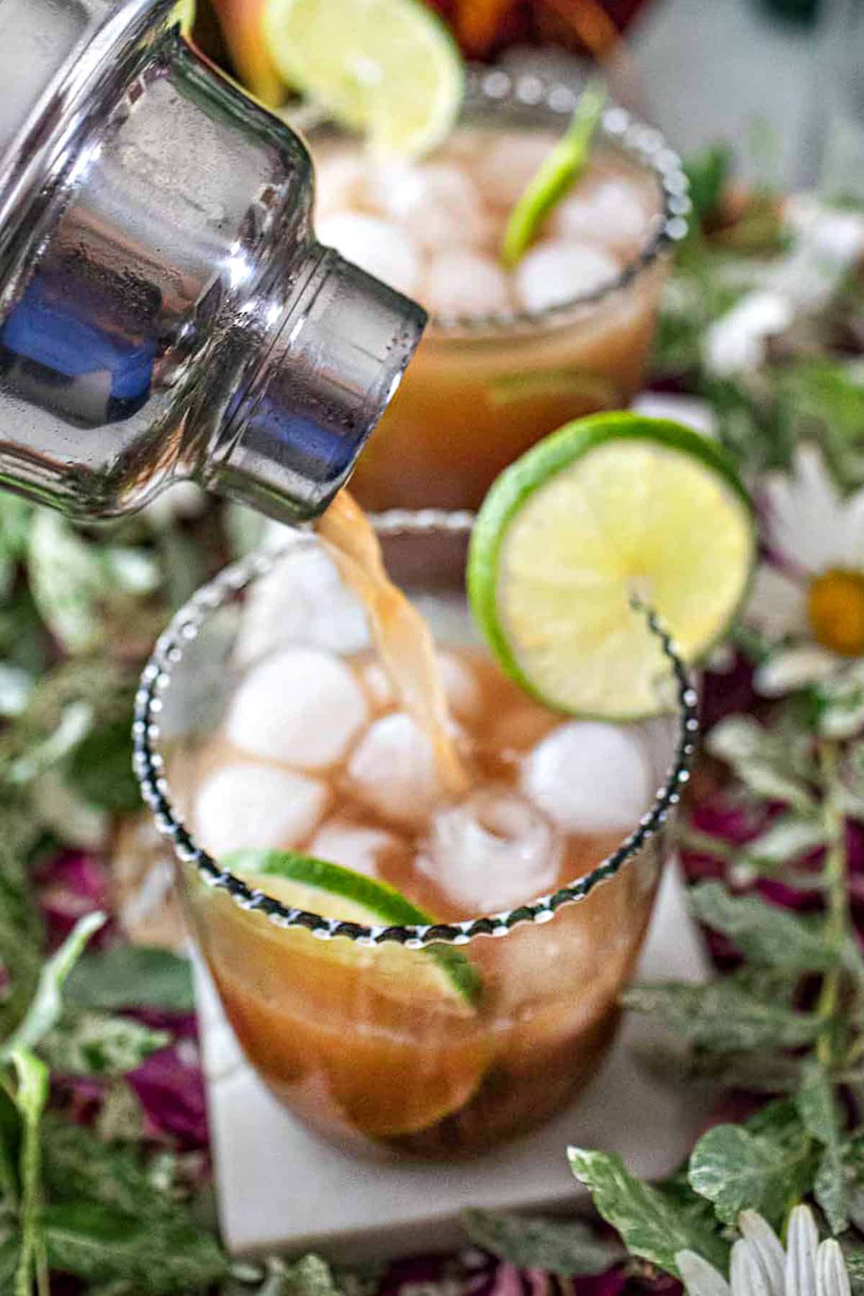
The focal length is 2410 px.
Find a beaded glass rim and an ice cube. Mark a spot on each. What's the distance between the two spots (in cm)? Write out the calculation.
Beaded glass rim: pixel (315, 921), depth ≈ 34.7 cm
Ice cube: pixel (298, 709), depth ≈ 40.3 cm
Difference across the image ≈ 3.0 cm
Depth difference = 40.3 − 34.7 = 5.6 cm
Straight-line distance = √(difference across the image² + depth difference²) = √(3.0² + 5.6²) = 6.4 cm
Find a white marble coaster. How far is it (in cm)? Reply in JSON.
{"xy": [432, 1194], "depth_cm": 39.5}
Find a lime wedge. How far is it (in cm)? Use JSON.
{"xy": [608, 559], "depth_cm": 40.1}
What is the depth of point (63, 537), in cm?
49.9
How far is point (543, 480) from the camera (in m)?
0.39
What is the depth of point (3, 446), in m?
0.33
